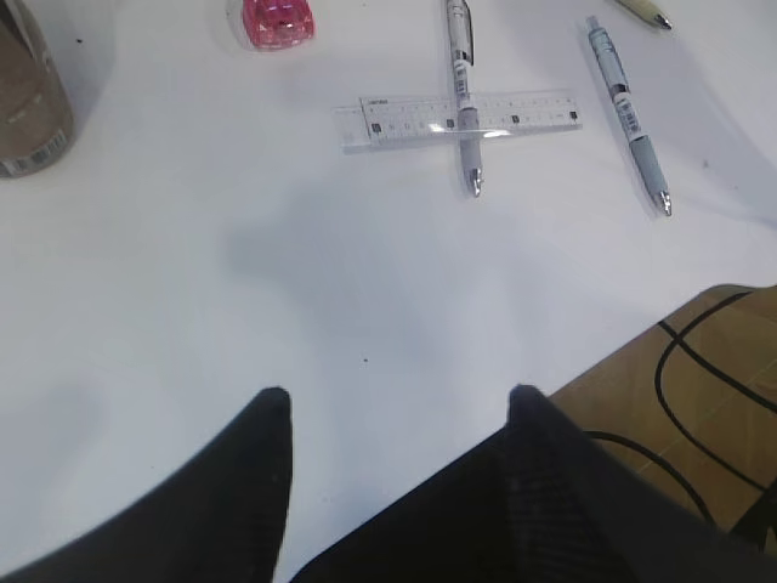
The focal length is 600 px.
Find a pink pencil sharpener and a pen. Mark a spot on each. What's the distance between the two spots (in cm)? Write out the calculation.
Pink pencil sharpener: at (276, 21), depth: about 34.2 cm
Pen: at (460, 84), depth: about 37.3 cm
Offset in the image plane: about 11.2 cm
Depth offset = 37.3 - 34.2 = 3.1 cm
Total distance = sqrt(offset in the image plane^2 + depth offset^2) = sqrt(11.2^2 + 3.1^2) = 11.6 cm
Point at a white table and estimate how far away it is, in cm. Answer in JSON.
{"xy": [243, 305], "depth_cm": 30.9}
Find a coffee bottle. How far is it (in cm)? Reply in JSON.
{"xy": [28, 97], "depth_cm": 24.5}
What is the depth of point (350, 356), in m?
0.319
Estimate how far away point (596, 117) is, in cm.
40.9
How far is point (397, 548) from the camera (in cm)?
30.6
